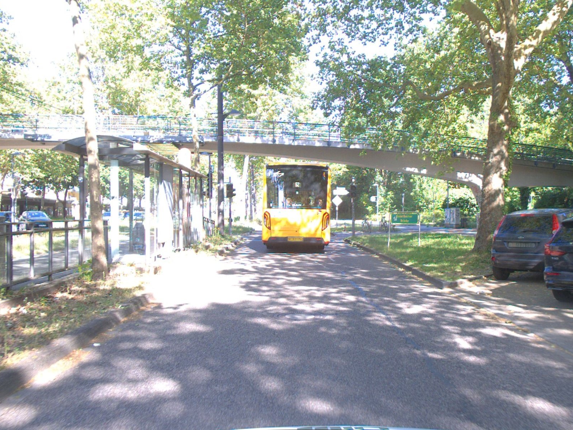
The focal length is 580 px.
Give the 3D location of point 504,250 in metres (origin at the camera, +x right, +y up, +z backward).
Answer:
(4.60, -0.71, -11.99)

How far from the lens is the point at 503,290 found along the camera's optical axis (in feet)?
35.3

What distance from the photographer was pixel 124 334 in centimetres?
730

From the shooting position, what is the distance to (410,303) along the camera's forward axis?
31.7ft

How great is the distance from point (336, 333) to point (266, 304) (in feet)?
8.34

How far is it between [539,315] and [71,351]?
6.25 metres

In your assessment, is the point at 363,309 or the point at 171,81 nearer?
the point at 363,309

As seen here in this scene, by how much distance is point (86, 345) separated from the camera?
6669 mm

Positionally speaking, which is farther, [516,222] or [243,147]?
[243,147]

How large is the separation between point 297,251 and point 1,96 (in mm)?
16550

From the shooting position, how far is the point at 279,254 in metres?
20.0

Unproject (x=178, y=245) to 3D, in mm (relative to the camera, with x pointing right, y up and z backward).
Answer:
(-3016, -810, -16420)

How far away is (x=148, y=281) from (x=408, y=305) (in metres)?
4.84

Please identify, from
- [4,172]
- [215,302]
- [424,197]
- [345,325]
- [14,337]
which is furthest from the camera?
[4,172]

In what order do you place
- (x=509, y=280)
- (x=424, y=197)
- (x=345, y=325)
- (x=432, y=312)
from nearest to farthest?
(x=345, y=325)
(x=432, y=312)
(x=509, y=280)
(x=424, y=197)

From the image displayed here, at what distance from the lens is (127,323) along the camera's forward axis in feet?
26.0

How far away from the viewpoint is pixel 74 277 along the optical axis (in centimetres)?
1017

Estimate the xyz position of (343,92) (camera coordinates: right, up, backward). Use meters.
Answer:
(2.20, 4.49, -22.28)

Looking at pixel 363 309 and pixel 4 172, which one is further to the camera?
pixel 4 172

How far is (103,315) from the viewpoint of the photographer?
761cm

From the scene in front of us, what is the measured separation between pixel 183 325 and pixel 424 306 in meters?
3.96

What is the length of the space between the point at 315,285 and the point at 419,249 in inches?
295

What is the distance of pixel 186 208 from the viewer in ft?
58.2
